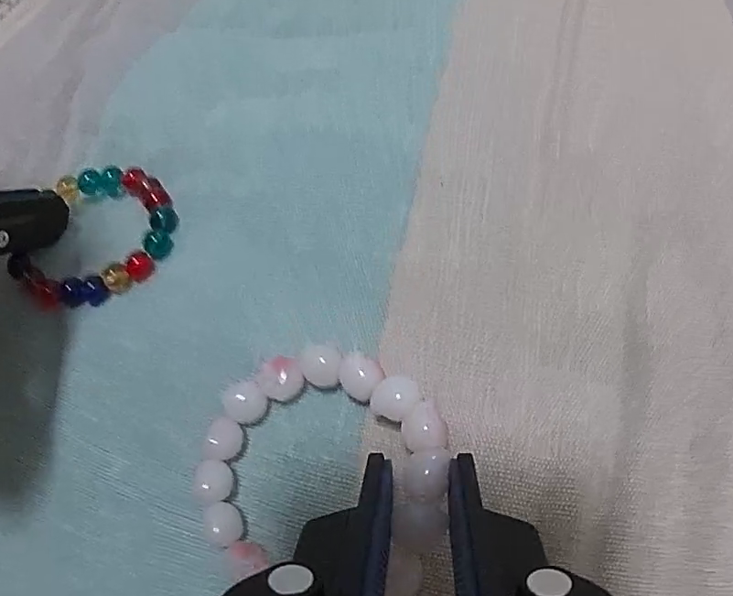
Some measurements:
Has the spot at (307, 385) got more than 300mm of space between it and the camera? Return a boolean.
False
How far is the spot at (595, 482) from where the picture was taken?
13.4cm.
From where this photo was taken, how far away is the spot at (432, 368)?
15.5cm.
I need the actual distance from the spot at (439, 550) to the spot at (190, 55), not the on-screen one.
23.9cm.
